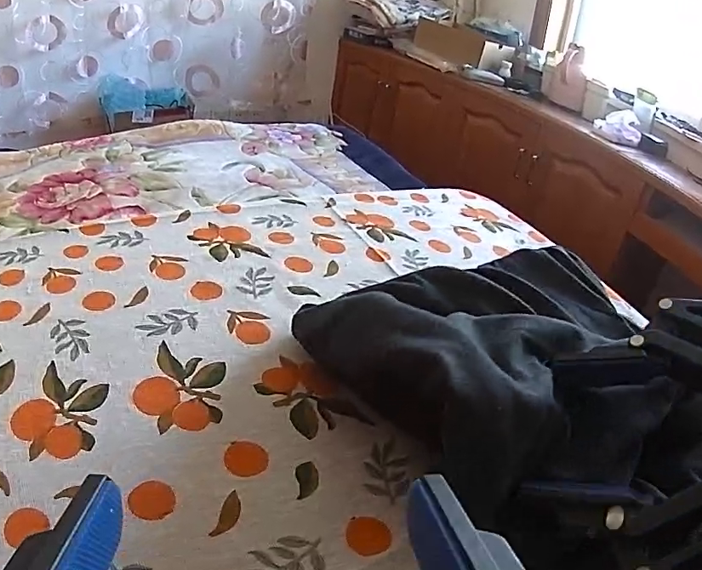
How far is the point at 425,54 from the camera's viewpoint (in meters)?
1.869

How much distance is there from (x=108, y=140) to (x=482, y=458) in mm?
1316

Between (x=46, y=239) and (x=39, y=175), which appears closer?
(x=46, y=239)

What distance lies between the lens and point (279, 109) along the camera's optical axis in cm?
219.6

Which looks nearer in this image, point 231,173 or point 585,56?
point 231,173

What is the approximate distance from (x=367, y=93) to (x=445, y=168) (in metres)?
0.551

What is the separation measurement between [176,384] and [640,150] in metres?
1.607

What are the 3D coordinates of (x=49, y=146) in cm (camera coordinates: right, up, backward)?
(-76.0, 38.7, -117.1)

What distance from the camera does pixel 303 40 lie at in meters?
2.085

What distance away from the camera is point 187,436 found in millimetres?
228

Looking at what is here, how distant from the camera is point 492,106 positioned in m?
1.636

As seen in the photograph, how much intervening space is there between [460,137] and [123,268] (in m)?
1.624

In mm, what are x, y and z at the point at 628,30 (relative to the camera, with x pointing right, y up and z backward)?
(1056, 962, -1583)

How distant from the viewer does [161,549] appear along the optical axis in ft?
0.579

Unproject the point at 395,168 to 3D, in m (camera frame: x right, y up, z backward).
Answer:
(0.124, 0.314, -1.387)

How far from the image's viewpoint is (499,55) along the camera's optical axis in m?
1.758

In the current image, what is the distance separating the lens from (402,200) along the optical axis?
1.691 ft

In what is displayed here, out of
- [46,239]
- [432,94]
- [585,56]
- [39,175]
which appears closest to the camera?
[46,239]

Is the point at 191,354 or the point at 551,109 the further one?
the point at 551,109

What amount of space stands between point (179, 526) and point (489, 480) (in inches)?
5.22

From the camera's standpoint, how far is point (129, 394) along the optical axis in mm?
241

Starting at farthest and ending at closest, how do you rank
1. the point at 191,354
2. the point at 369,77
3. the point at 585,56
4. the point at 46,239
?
the point at 369,77
the point at 585,56
the point at 46,239
the point at 191,354

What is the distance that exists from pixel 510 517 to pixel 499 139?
5.250 ft
